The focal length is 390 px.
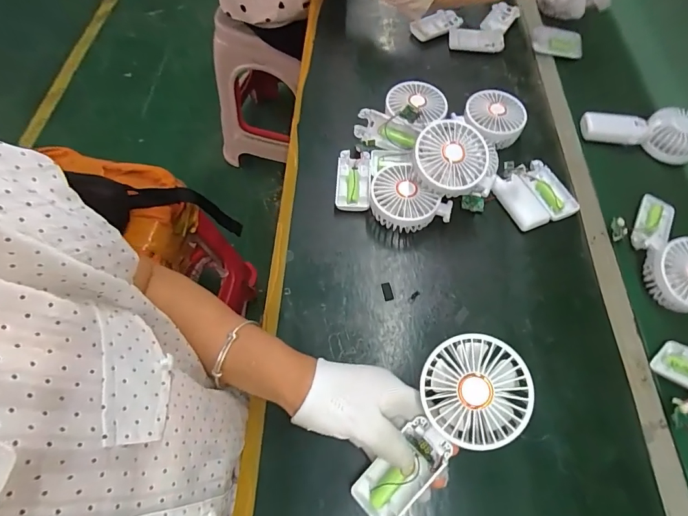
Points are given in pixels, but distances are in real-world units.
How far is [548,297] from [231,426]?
377mm

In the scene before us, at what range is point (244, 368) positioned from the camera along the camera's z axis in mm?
364

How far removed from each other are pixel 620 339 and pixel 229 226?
0.65 metres

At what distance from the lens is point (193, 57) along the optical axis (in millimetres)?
1618

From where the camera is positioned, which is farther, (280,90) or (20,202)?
(280,90)

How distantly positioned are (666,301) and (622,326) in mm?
66

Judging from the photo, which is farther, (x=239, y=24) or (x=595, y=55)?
(x=239, y=24)

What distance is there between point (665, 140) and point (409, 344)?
509 millimetres

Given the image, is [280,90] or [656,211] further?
[280,90]

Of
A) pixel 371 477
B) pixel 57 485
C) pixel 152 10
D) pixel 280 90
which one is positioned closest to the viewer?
pixel 57 485

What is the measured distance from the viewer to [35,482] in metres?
0.20

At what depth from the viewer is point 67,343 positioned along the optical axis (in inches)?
9.18

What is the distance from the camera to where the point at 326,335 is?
1.453 feet

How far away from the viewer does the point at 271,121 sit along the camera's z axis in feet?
5.41

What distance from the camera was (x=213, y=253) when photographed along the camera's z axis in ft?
2.97

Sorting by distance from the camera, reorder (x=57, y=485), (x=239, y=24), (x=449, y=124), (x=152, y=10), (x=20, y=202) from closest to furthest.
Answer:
(x=57, y=485) → (x=20, y=202) → (x=449, y=124) → (x=239, y=24) → (x=152, y=10)

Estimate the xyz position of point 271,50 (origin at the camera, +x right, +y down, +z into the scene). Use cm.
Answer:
(-18.1, -54.0, 103.4)

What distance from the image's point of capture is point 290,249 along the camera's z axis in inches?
19.36

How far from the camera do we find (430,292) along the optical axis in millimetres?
456

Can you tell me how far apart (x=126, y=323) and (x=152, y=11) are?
1960mm

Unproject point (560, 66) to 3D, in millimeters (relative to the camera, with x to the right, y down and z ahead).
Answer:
(440, -387, 739)

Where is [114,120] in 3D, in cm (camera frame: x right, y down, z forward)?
(-83.6, -50.9, 153.5)

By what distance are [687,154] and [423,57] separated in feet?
1.47
